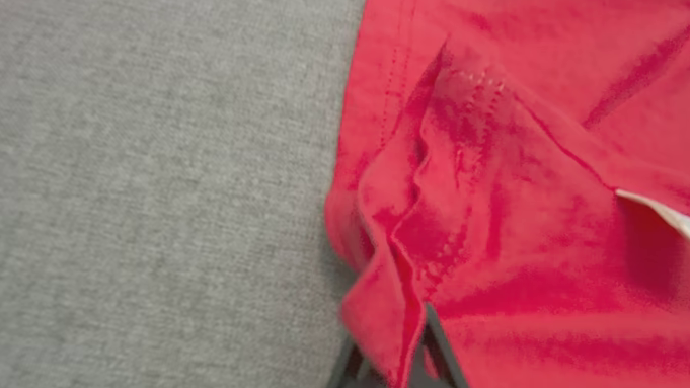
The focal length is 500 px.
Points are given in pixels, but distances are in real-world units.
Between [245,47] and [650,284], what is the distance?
0.438 ft

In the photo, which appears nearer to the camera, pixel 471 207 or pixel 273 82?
pixel 471 207

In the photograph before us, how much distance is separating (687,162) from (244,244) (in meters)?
0.14

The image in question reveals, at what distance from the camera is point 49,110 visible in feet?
0.43

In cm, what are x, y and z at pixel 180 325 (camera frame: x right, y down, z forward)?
(-3.4, 2.7, 10.3)

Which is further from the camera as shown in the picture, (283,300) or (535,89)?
(535,89)

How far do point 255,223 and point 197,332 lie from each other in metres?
0.03

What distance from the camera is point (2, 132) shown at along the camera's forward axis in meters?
0.13

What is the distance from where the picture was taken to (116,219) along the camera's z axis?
0.12 m

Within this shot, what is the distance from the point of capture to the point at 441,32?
0.18 m

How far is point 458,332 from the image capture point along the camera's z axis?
10.5 cm

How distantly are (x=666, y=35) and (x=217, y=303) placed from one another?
186mm

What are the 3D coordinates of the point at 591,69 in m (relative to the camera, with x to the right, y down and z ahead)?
(0.086, -0.044, 0.174)

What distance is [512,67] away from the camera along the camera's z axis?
0.574 feet

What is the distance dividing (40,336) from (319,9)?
13.1 centimetres

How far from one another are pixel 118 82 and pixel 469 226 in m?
0.10

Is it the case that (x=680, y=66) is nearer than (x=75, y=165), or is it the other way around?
(x=75, y=165)

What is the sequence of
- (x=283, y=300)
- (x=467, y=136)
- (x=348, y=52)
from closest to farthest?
(x=283, y=300) < (x=467, y=136) < (x=348, y=52)

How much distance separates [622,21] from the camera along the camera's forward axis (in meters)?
0.19

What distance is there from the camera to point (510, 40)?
0.18 meters

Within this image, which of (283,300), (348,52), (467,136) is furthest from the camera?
(348,52)

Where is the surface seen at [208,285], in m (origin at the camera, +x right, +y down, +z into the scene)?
(-0.029, 0.020, 0.109)

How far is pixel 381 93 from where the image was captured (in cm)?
15.5
